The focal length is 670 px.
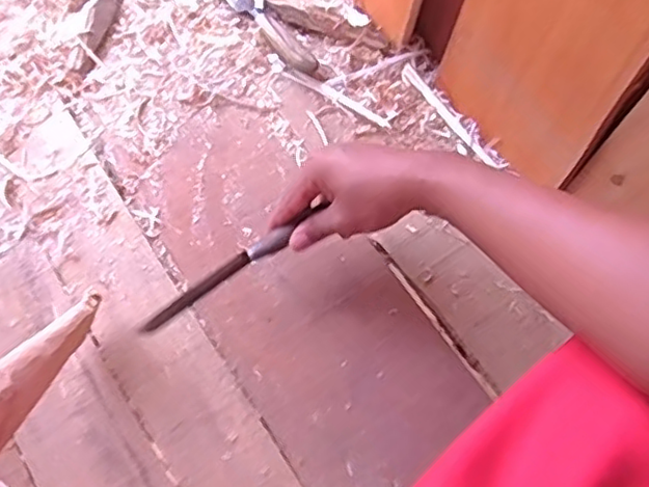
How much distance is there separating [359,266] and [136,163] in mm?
246

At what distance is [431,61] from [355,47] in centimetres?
8.3

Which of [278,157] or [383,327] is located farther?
[278,157]

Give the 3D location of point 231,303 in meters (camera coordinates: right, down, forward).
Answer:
(-0.085, 0.054, 0.608)

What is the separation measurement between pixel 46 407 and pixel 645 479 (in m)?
0.445

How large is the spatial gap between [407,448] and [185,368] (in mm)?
200

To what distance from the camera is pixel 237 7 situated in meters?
0.734

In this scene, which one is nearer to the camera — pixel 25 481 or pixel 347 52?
pixel 25 481

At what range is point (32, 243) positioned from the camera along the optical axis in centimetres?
61.7

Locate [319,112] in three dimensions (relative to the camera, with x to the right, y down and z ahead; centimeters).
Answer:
(-0.6, -13.7, 69.7)

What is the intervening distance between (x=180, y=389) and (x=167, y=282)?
98 millimetres

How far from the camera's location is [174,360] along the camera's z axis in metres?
0.580

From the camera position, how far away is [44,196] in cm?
63.1

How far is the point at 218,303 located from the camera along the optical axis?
0.606m

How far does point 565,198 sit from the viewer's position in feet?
1.467

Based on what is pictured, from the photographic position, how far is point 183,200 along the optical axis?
0.651 m

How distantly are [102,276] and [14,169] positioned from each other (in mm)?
151

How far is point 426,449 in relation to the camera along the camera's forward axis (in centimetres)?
57.6

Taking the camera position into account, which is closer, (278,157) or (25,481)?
(25,481)

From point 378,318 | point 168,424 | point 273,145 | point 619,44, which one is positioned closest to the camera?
point 619,44

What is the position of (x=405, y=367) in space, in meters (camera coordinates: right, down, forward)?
(0.070, 0.108, 0.602)

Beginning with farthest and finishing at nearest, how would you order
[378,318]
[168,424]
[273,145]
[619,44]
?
[273,145] → [378,318] → [168,424] → [619,44]

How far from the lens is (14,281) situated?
1.971 feet
